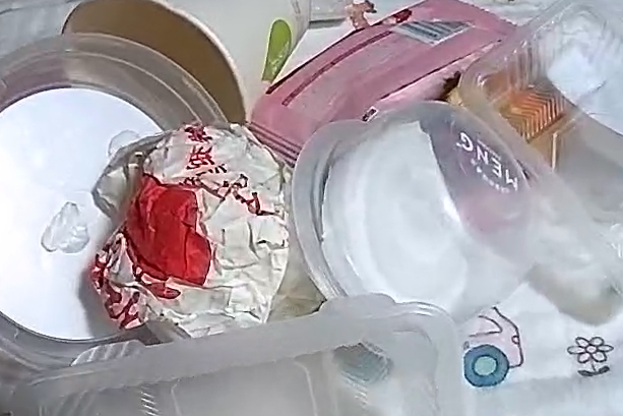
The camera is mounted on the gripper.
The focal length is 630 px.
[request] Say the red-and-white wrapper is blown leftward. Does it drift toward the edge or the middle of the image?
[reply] The edge
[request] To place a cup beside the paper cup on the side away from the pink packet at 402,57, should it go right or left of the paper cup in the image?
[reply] Left
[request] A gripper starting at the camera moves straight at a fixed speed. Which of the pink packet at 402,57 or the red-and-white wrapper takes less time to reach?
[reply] The red-and-white wrapper
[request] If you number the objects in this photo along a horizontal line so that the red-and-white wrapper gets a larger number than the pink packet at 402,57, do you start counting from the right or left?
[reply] Right
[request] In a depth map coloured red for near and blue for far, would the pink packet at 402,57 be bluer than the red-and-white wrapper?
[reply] Yes
